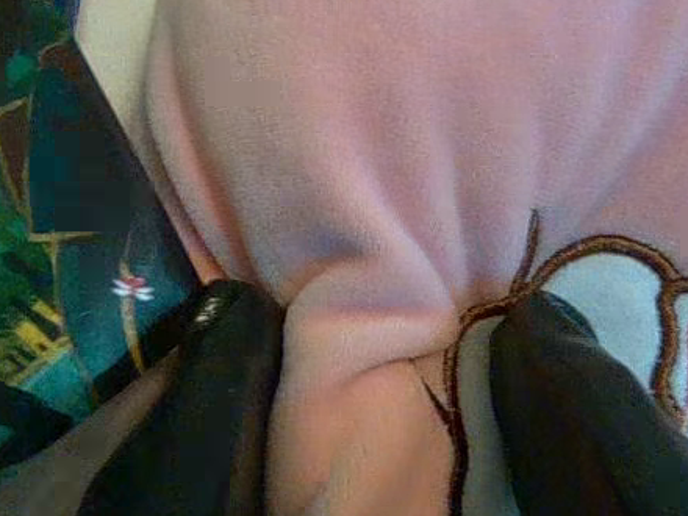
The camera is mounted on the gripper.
If you measured straight from the point at (x=480, y=221) to the point at (x=483, y=504) with a ruler, what would you get?
(1) 4 cm
(2) 6 cm

1

Need depth of the point at (x=416, y=474) from the camera.
(1) 15 cm
(2) 5 cm
(3) 8 cm
(4) 28 cm

3

Looking at this photo, what's the depth of the point at (x=363, y=307)?
(1) 28 cm
(2) 9 cm
(3) 5 cm
(4) 16 cm

2

I'd like the distance from the camera to the point at (x=246, y=83).
(1) 18 cm
(2) 2 cm
(3) 4 cm
(4) 9 cm

4

What's the spatial distance between the point at (x=460, y=24) and the point at (x=111, y=33)?
(1) 3 cm
(2) 6 cm
(3) 2 cm
(4) 1 cm

2

For this image, determine the depth of the point at (x=111, y=33).
(1) 10 cm
(2) 16 cm

1

So how far away from us is the point at (x=460, y=24) in this picture?
(1) 9 cm
(2) 5 cm

1

